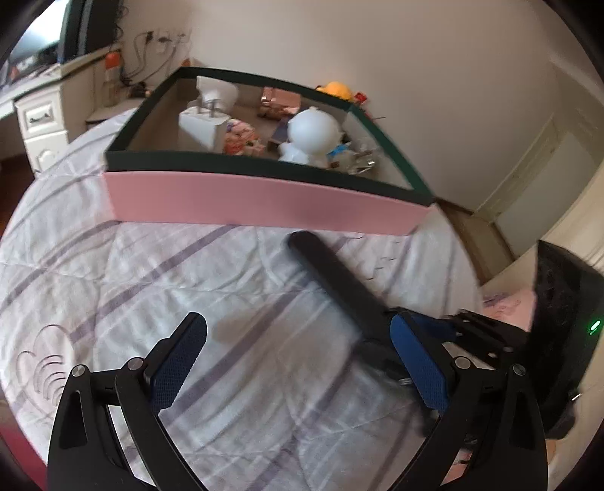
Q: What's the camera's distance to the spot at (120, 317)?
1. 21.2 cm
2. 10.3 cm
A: 2
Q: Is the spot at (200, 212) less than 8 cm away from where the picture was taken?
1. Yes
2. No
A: 2
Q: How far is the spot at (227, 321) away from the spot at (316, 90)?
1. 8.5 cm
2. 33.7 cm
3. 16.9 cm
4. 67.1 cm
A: 2
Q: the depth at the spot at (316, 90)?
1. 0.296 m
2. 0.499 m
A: 1
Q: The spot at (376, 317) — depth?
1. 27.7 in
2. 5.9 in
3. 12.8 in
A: 2
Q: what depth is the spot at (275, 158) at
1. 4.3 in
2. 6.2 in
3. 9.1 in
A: 3
